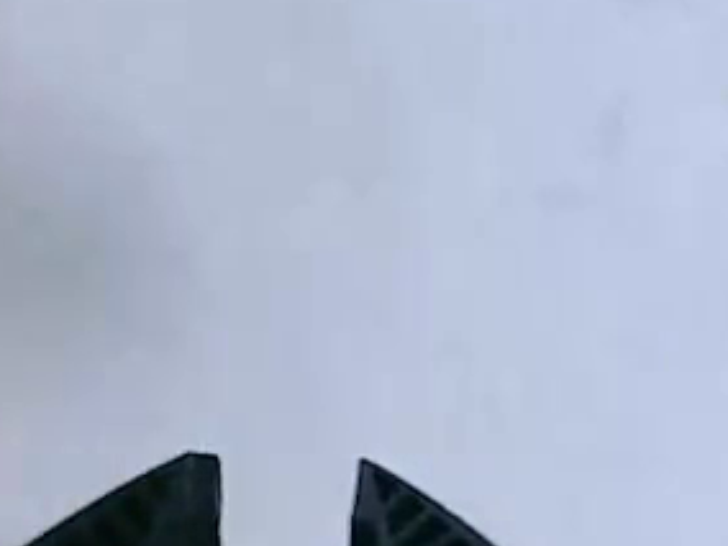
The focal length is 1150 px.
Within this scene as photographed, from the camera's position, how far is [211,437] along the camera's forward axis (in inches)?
7.09

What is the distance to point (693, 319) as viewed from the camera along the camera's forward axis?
18.3 centimetres

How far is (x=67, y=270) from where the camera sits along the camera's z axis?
179mm

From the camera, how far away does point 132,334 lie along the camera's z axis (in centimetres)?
17.9

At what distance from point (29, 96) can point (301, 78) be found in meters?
0.04

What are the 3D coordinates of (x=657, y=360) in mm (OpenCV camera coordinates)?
(46, 14, 183)

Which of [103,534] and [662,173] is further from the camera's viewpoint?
[662,173]

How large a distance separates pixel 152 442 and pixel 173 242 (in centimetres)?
3.2

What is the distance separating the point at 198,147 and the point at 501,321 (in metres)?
0.06

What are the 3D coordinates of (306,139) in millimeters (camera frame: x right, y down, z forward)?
(-9, -21, 181)

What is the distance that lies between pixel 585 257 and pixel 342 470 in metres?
0.05

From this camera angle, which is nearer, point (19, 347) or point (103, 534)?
point (103, 534)

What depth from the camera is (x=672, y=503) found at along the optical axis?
0.18 meters

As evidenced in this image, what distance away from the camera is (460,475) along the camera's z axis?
0.596ft

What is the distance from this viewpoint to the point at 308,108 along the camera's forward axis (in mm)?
181

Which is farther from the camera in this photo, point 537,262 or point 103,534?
point 537,262

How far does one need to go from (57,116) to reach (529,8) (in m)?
0.07

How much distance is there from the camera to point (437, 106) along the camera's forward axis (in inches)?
7.15

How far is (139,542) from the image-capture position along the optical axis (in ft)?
0.38

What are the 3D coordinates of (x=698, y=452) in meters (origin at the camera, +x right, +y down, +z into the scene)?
(0.052, 0.028, 0.183)
